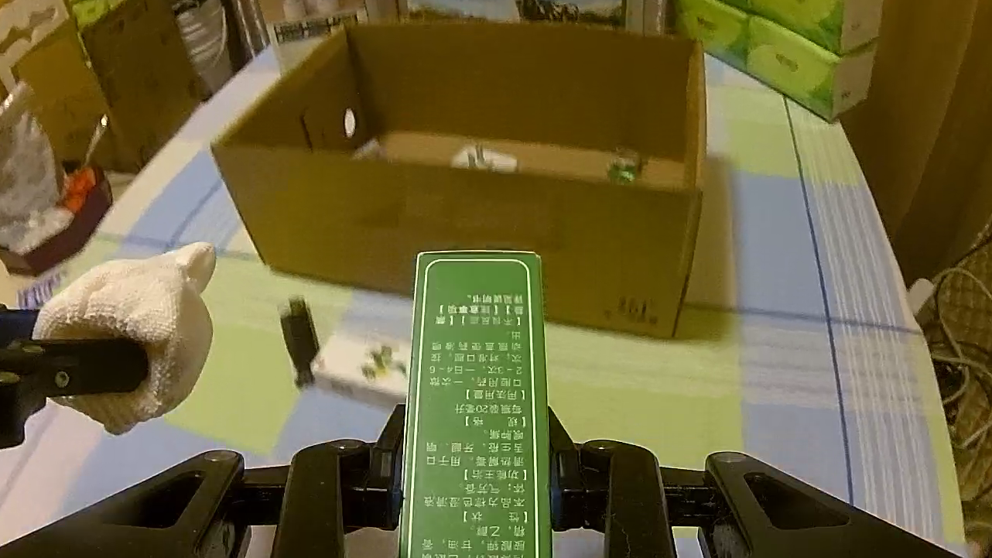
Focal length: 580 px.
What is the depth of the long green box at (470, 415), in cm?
11.1
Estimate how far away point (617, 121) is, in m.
0.503
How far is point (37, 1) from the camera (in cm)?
114.0
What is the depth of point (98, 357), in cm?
16.2
